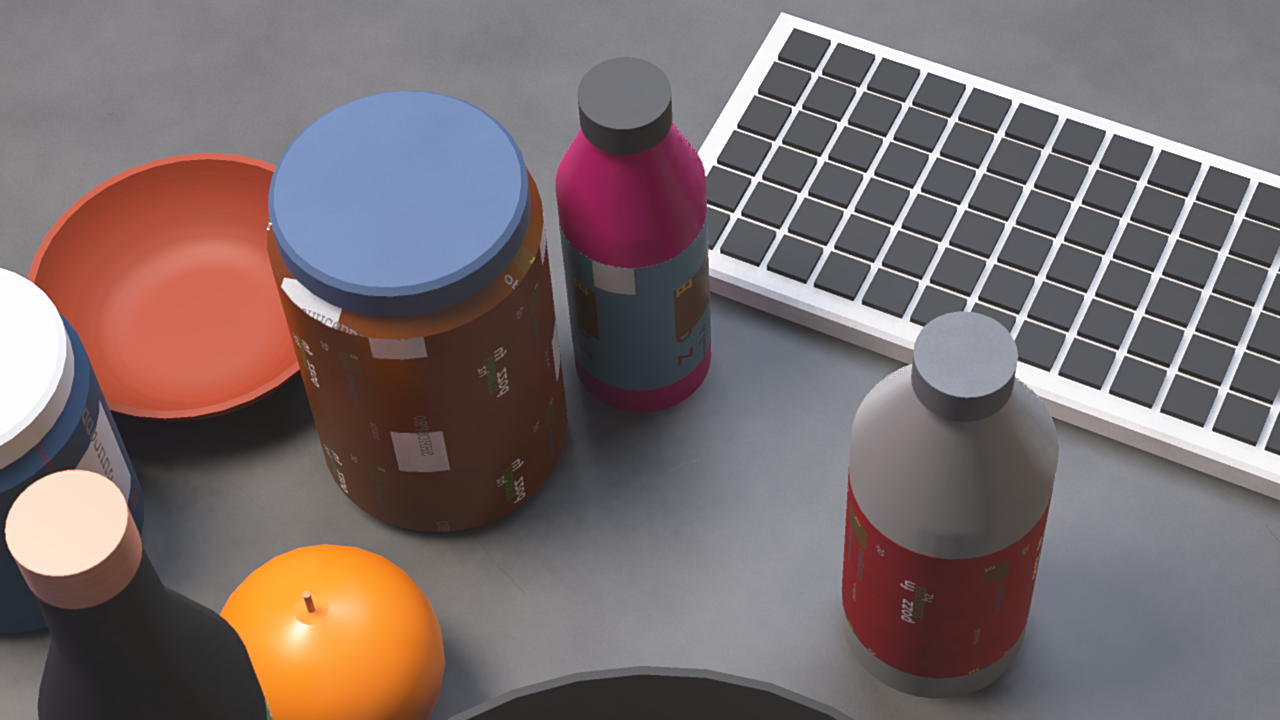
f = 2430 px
Could you estimate how far the bowl near (173, 287) is from the camera, in cm? Return JSON.
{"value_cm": 92.1}
Tell which is farther away: the bottle near (946, 512) or the spot at pixel (94, 554). Return JSON.
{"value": "bottle near (946, 512)"}
How far would I have to move to get from the bowl near (173, 287) to the jar near (420, 308) in a straight line, in cm? Return JSON.
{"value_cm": 20.4}
